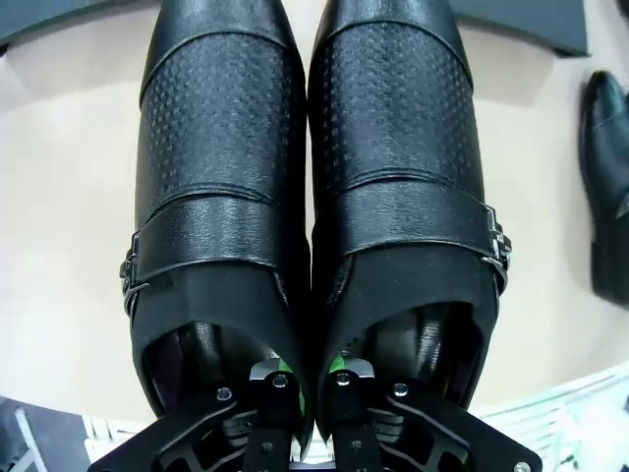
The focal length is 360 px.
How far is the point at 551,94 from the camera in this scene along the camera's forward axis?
0.31 m

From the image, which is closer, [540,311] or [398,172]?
[398,172]

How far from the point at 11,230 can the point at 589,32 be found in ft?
2.39

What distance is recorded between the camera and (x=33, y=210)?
0.27m

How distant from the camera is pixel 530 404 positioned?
0.49 metres

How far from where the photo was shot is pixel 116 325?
11.39 inches

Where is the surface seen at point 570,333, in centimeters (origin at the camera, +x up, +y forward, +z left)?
(-10.9, 33.4, -30.3)

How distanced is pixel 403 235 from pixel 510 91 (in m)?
0.31

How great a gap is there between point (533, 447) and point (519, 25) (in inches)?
26.49

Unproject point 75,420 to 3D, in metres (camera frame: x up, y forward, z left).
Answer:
(-0.804, 1.201, 1.073)

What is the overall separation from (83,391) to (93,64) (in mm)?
326

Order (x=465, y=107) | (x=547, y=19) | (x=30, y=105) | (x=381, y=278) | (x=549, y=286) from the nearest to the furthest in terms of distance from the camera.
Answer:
(x=381, y=278) → (x=465, y=107) → (x=547, y=19) → (x=30, y=105) → (x=549, y=286)

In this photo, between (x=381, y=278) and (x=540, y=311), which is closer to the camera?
(x=381, y=278)

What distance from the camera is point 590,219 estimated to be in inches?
12.82

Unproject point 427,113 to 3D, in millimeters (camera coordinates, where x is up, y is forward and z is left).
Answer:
(45, 115, -39)

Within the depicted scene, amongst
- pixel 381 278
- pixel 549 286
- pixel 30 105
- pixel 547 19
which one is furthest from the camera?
pixel 549 286

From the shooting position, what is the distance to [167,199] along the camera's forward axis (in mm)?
111

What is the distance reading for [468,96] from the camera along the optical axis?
12.5cm

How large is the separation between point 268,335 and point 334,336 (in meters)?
0.02

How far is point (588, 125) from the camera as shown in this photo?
301mm

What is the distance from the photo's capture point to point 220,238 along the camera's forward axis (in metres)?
0.10

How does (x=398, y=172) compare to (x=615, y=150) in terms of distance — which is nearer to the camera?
(x=398, y=172)
